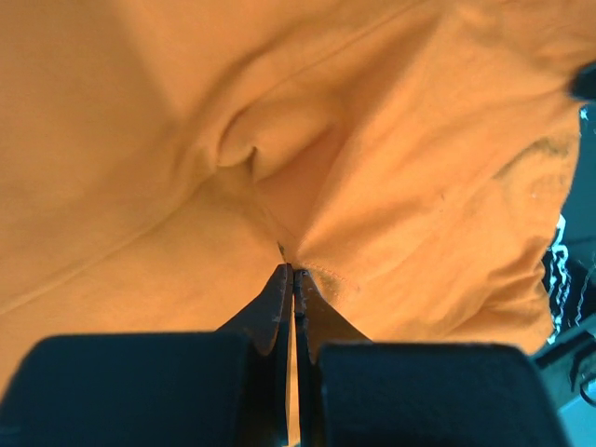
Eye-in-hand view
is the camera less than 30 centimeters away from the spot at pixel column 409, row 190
yes
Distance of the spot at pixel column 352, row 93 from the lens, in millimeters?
160 millimeters
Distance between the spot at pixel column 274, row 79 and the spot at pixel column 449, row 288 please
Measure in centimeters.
19.9 centimeters
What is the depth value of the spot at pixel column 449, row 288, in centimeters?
26.9 centimeters
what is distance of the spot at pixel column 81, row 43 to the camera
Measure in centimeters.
12.9 centimeters
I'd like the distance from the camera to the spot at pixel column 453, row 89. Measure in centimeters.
15.2 centimeters
